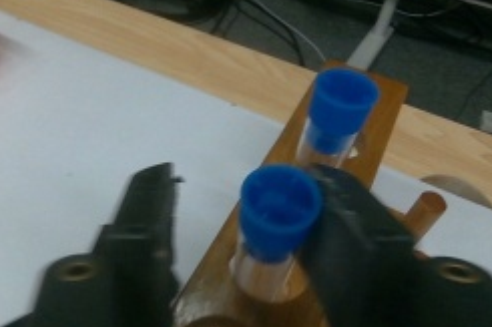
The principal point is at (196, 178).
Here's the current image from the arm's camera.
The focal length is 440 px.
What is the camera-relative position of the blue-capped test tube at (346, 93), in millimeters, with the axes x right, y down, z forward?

(39, -22, 114)

